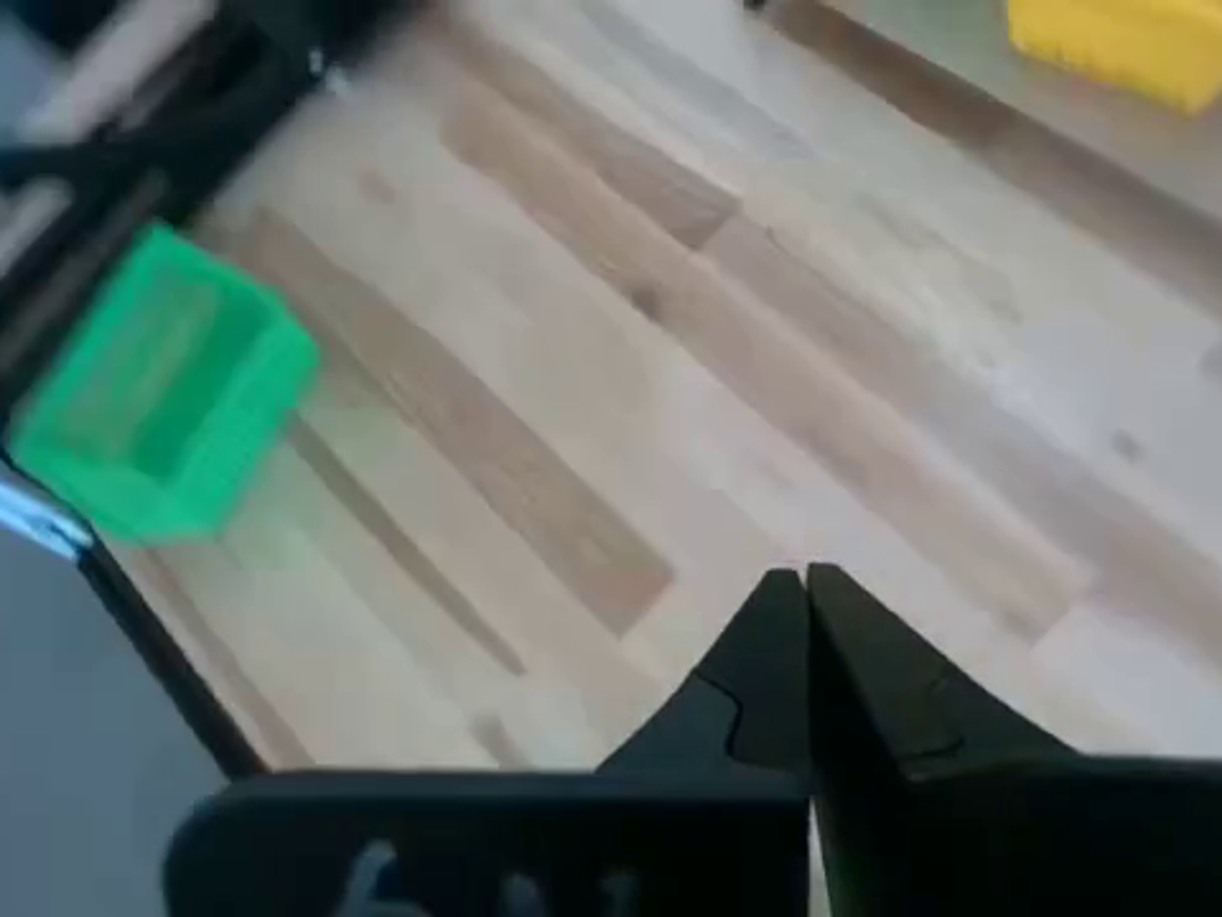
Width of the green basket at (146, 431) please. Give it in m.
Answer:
0.123 metres
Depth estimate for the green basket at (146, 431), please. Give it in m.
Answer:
0.506 metres
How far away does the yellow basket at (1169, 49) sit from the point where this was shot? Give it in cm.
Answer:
33.3 centimetres
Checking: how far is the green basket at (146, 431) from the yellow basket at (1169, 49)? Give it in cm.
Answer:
58.8 centimetres
